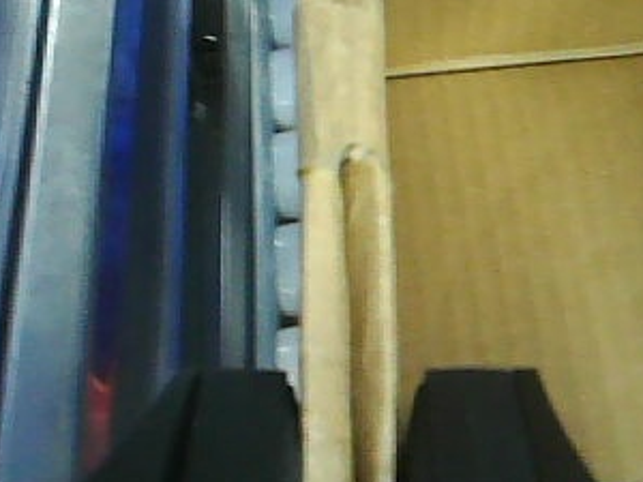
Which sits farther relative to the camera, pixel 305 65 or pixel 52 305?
pixel 52 305

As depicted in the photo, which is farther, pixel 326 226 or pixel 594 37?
pixel 594 37

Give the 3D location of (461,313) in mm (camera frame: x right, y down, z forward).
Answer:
(41, 21, 309)

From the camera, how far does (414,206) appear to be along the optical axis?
0.333 meters

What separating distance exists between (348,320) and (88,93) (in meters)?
0.247

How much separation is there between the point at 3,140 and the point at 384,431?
0.253 m

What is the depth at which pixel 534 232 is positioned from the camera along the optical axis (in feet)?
1.019

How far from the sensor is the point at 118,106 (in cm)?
34.4

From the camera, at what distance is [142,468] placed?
9.5cm

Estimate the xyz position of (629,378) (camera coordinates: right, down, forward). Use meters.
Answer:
(0.083, 0.037, 0.291)

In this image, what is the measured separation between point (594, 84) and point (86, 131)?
16.2 cm

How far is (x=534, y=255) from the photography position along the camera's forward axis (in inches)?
12.09

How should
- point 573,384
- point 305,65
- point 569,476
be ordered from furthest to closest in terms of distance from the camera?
1. point 573,384
2. point 305,65
3. point 569,476

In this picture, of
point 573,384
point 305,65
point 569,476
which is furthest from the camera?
point 573,384

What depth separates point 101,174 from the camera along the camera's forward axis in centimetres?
33.2

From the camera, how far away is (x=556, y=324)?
296 mm

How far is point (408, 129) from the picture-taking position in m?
0.350

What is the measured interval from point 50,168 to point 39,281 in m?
0.038

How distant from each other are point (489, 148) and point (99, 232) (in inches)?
4.85

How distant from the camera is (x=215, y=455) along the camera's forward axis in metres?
0.098

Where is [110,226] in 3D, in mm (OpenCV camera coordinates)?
(-65, -5, 328)

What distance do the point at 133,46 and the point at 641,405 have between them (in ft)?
0.645

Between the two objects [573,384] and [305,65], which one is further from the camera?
[573,384]
